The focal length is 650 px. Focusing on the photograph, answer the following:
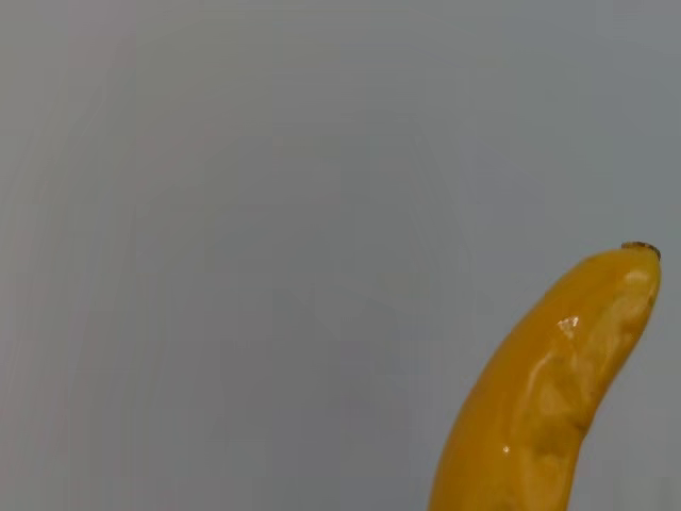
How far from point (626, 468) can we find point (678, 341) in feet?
0.237

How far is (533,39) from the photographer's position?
1.101ft

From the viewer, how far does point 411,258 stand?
12.75 inches

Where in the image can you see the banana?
[549, 404]

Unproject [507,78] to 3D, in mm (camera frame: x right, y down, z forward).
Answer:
(88, -92, 333)

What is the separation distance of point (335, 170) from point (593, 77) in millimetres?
144

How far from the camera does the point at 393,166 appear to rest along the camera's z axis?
1.064 feet

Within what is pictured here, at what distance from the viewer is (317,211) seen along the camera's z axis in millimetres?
320

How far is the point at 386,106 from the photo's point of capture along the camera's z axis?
325mm

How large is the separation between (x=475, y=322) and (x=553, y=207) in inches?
2.83

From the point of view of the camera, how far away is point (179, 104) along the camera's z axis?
1.033ft

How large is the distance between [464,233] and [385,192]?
0.045 metres

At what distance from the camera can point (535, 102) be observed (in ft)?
1.099

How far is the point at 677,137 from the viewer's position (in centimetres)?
34.2

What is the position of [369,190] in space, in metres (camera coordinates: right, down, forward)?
(0.018, -0.034, 0.322)
